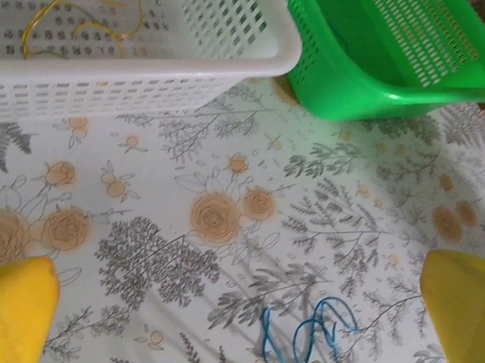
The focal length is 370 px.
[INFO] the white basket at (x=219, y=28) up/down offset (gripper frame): up by 20 mm
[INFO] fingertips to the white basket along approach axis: 255 mm
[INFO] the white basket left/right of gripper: left
